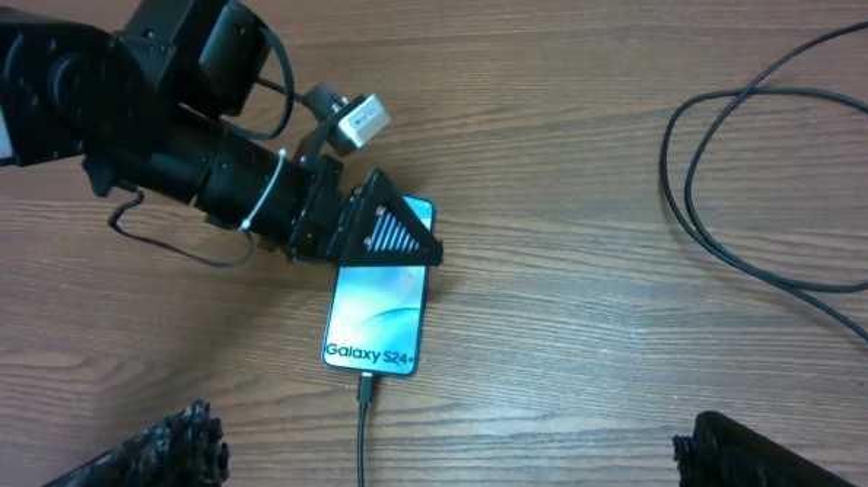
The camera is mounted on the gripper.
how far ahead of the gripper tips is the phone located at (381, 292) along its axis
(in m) 0.285 m in the pointing direction.
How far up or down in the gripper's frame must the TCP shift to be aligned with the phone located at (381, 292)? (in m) It's 0.122 m down in the gripper's frame.
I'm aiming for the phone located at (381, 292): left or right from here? Left, I think.
